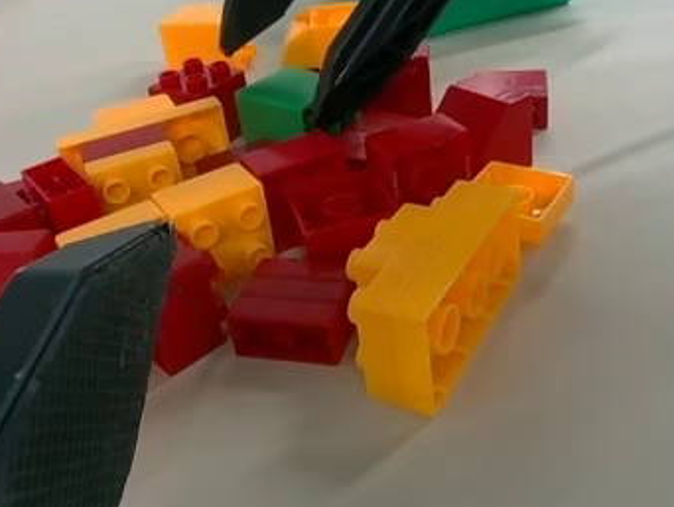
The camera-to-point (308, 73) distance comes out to 12.8 in.
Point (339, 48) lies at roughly 10.9 in from the camera.
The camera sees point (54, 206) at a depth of 10.6 in.
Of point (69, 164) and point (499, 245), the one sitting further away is point (69, 164).
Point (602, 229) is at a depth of 10.9 in.
